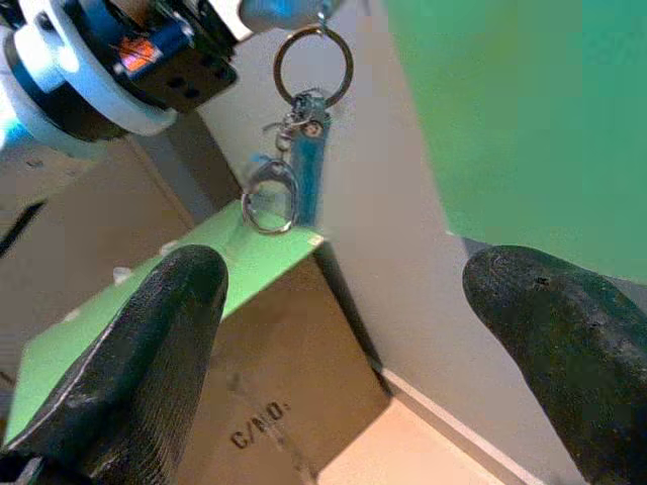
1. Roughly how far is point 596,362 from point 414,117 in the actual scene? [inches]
12.0
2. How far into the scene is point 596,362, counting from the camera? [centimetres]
6.4
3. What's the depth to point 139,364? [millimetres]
61
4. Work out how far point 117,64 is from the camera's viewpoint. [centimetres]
13.9
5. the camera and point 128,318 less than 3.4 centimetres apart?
No.
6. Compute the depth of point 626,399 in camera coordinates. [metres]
0.059
